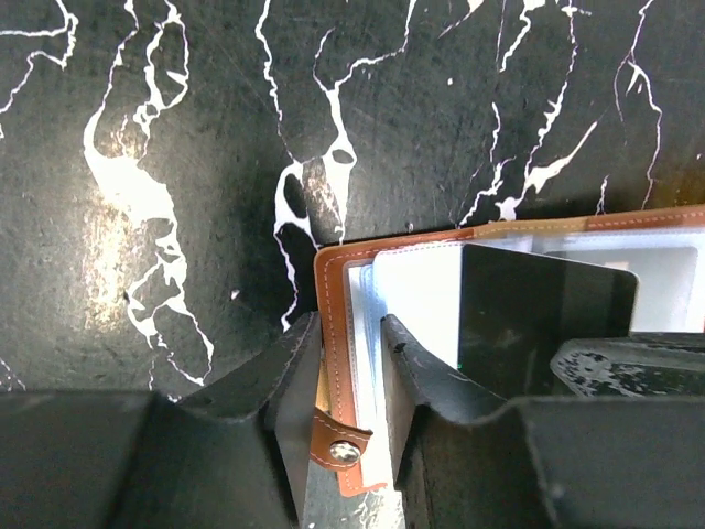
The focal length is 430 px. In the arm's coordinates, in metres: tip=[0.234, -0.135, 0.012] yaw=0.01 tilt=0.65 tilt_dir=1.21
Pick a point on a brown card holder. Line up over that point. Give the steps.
Brown card holder: at (336, 424)
Going straight down, the gripper lands at: (346, 321)
Gap right in the picture: about -0.010 m
Gap up in the picture: about -0.022 m
Picture right, in the arm's axes = (cos(yaw), sin(yaw)) = (cos(0.01), sin(0.01)) = (1.000, 0.010)
Picture up, in the arm's axes = (-sin(yaw), cos(yaw)) = (-0.010, 1.000)
Move = gap right * picture right + gap up * picture up = -0.010 * (1.000, 0.010) + (-0.022) * (-0.010, 1.000) = (-0.010, -0.022) m
Target = tip + move = (0.234, -0.135) + (-0.010, -0.022) = (0.224, -0.157) m
Length of the move = sqrt((-0.010)^2 + (-0.022)^2) = 0.024 m
Lined up already (within 0.02 m)? 0.024 >= 0.02, so no
